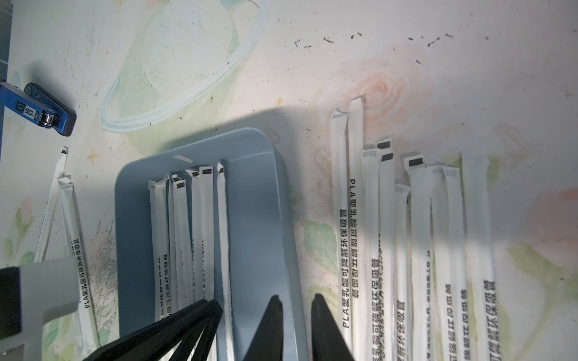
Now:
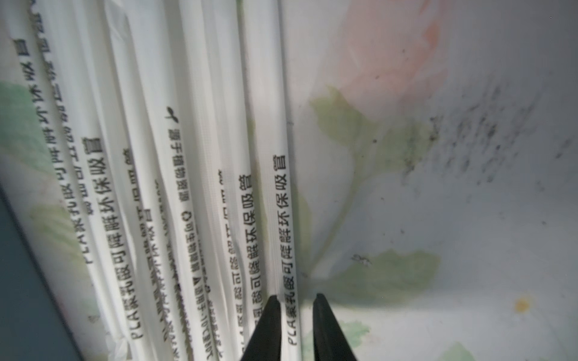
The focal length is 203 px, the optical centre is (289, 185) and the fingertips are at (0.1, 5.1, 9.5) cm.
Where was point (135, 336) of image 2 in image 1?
out of view
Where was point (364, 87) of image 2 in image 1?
[549, 245]
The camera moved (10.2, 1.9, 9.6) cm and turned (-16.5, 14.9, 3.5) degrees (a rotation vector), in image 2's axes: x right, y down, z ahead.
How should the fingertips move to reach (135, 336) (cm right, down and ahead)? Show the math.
In image 1: out of view, so can't triangulate
Depth ≈ 9.9 cm
Right of the camera ≈ -7.6 cm
Down from the camera ≈ 6.9 cm
From the fingertips = (right, down, depth) - fingertips = (-7.6, 6.9, 9.9) - (0.1, 5.1, 9.5) = (-7.7, 1.8, 0.4) cm
Would the fingertips close on that exact spot? no
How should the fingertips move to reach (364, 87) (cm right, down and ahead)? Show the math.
In image 1: (549, 245)
Lens distortion: small, but non-square pixels can throw off triangulation
Depth ≈ 8.1 cm
Right of the camera ≈ 3.0 cm
Down from the camera ≈ -3.6 cm
From the fingertips = (right, down, depth) - fingertips = (3.0, -3.6, 8.1) - (0.1, 5.1, 9.5) = (2.9, -8.7, -1.4) cm
Would the fingertips close on that exact spot? no
